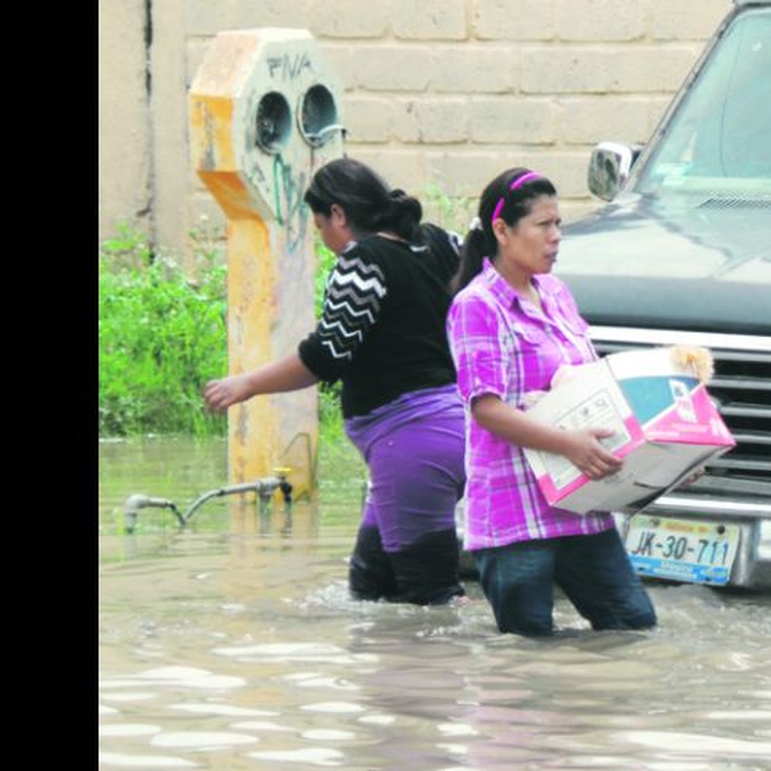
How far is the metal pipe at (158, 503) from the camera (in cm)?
1826.6
